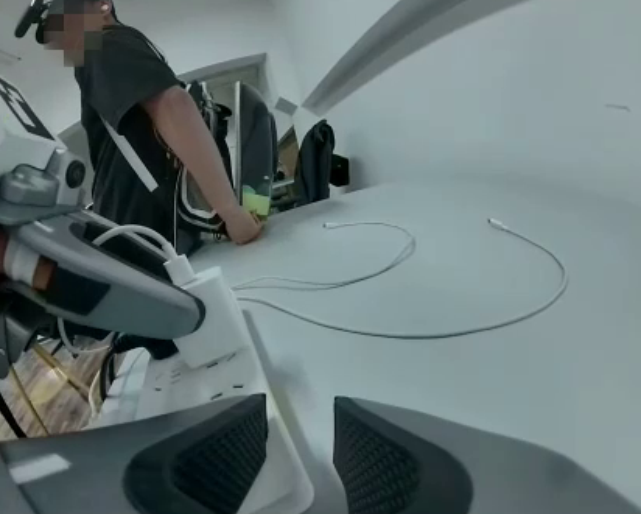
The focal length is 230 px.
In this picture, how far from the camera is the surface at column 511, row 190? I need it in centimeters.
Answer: 51.4 centimeters from the camera.
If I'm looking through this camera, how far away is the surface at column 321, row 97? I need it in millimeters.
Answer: Estimated at 2021 millimeters.
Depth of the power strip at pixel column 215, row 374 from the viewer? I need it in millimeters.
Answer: 129 millimeters.
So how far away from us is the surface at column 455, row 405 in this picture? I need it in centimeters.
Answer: Close to 10.8 centimeters.
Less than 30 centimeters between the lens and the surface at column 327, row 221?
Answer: No
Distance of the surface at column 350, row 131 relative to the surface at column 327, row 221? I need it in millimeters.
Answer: They're about 1553 millimeters apart.
